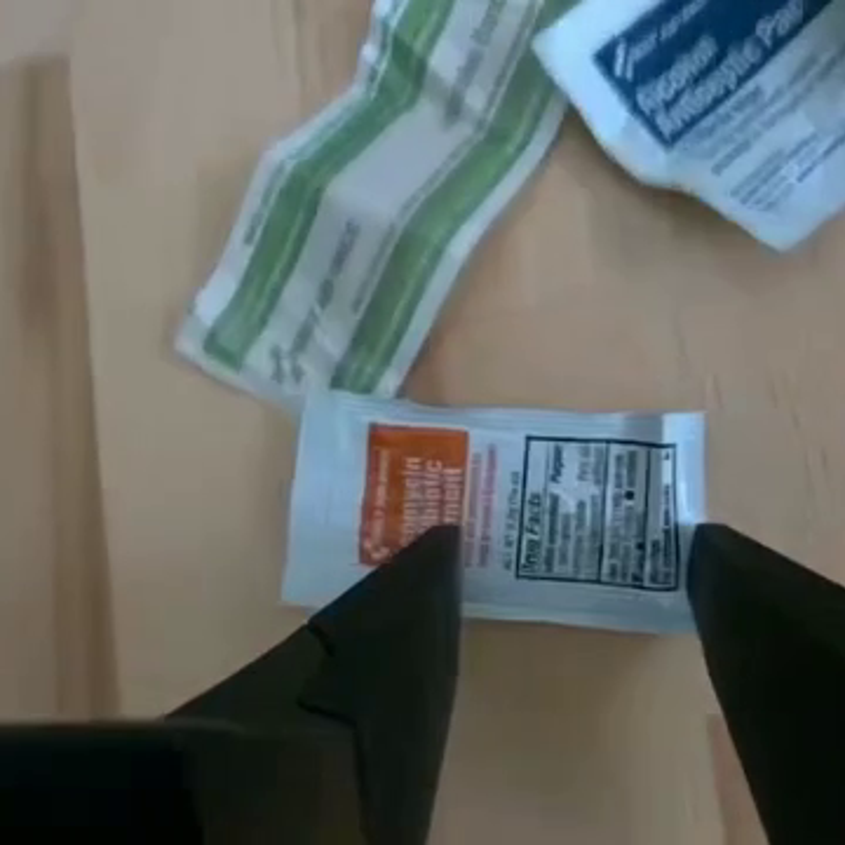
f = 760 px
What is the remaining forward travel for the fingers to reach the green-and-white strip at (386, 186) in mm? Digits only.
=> 24
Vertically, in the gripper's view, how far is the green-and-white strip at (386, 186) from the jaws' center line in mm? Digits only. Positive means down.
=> -49
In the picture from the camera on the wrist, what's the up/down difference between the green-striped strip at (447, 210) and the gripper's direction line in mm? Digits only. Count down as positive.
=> -45
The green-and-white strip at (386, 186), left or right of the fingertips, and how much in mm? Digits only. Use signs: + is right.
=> -30
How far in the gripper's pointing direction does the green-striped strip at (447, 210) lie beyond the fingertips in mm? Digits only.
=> 22
